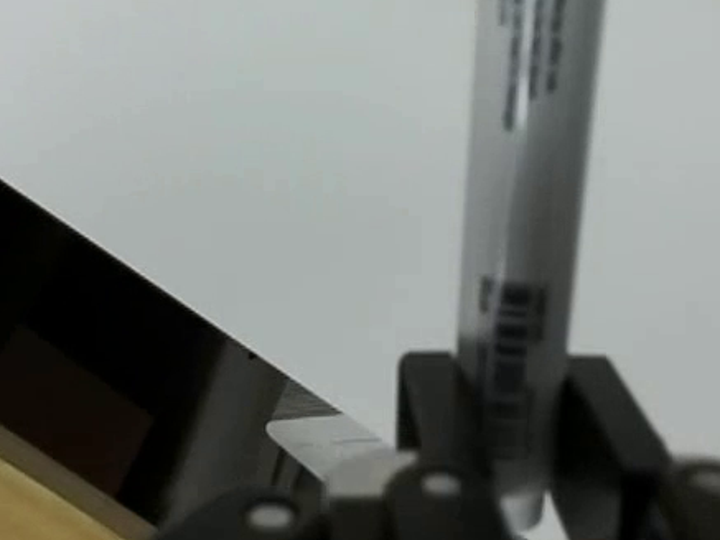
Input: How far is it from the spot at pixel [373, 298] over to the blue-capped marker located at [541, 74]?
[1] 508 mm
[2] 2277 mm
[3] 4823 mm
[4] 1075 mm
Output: 1
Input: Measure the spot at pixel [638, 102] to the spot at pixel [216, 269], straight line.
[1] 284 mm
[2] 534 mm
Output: 1
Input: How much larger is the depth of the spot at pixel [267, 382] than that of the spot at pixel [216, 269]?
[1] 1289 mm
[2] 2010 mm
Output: 1
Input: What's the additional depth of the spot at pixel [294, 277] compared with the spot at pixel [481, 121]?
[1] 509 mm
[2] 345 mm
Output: 1
